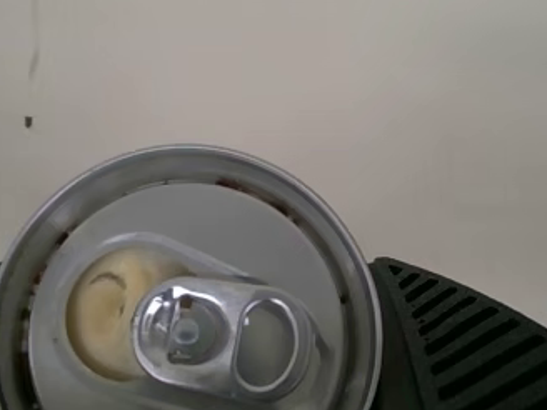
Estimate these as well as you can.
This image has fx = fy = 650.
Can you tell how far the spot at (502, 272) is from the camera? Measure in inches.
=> 13.6
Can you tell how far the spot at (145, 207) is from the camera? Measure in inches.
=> 4.1
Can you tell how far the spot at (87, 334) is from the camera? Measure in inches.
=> 3.8
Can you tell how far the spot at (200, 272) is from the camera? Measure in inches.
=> 4.0
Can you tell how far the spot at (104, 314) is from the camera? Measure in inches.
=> 3.8
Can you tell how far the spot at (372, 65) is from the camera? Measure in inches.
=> 14.9
